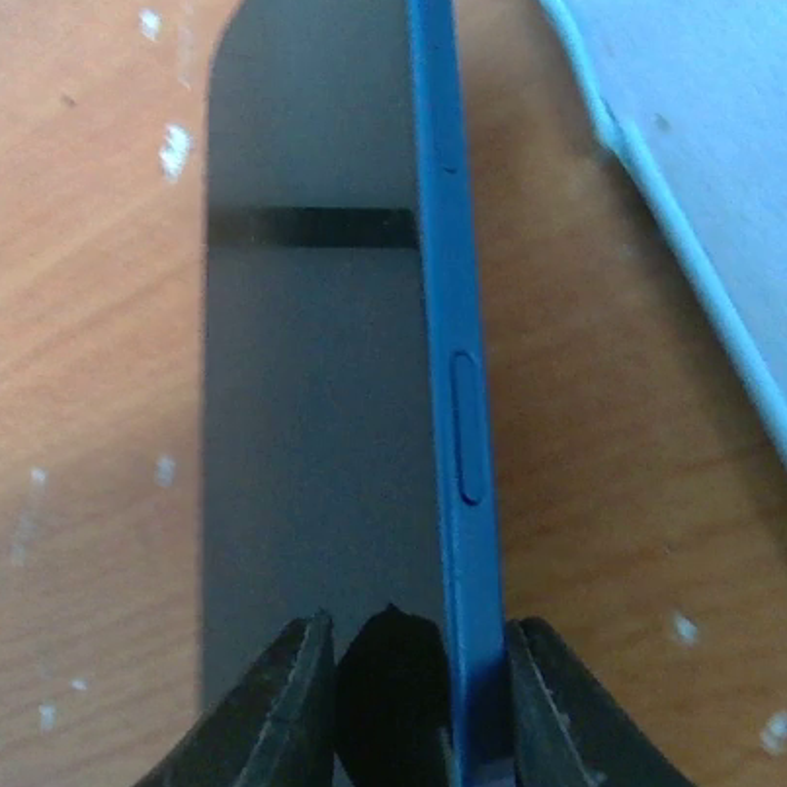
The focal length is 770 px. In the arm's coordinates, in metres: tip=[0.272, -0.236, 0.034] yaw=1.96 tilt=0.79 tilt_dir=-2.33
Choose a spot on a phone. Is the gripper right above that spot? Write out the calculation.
Phone: at (442, 307)
Where the gripper would land: (416, 666)
Gap right in the image ≈ 0.009 m
Gap up in the image ≈ 0.042 m
Image right, in the arm's axes = (cos(yaw), sin(yaw)) = (cos(1.96), sin(1.96)) = (-0.379, 0.925)
Image up, in the arm's axes = (-sin(yaw), cos(yaw)) = (-0.925, -0.379)
Move = gap right · image right + gap up · image up = 0.009 · (-0.379, 0.925) + 0.042 · (-0.925, -0.379) = (-0.042, -0.008) m
New position = tip + move = (0.272, -0.236) + (-0.042, -0.008) = (0.230, -0.244) m
Length of the move = √((-0.042)² + (-0.008)²) = 0.043 m
Lined up (within 0.02 m)? 0.043 ≥ 0.02, so no
